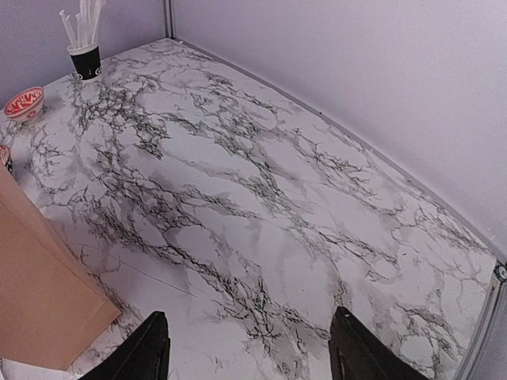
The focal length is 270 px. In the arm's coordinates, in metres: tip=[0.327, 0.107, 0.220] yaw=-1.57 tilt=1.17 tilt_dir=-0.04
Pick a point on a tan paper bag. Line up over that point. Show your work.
Tan paper bag: at (55, 310)
Going straight down, the gripper lands at: (232, 364)
Error right in the image ~ -0.157 m
Error up in the image ~ 0.017 m
Image right, in the arm's axes = (cos(yaw), sin(yaw)) = (cos(-1.57), sin(-1.57)) = (0.001, -1.000)
Image up, in the arm's axes = (-sin(yaw), cos(yaw)) = (1.000, 0.001)
Move = error right * image right + error up * image up = -0.157 * (0.001, -1.000) + 0.017 * (1.000, 0.001) = (0.017, 0.157) m
Target = tip + move = (0.327, 0.107) + (0.017, 0.157) = (0.344, 0.264) m
Distance to move = sqrt(0.017**2 + 0.157**2) = 0.158 m
Lined up before the move (within 0.02 m)? 0.158 >= 0.02, so no
